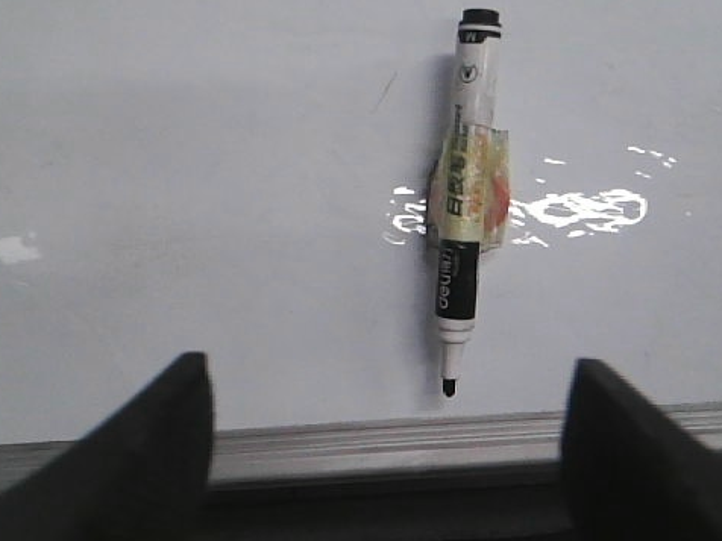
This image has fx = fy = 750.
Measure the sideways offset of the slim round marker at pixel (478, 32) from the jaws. 1.3 inches to the right
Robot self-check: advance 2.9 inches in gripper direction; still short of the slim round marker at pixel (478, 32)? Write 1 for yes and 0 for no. 1
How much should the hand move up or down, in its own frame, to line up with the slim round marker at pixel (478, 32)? 1.4 inches up
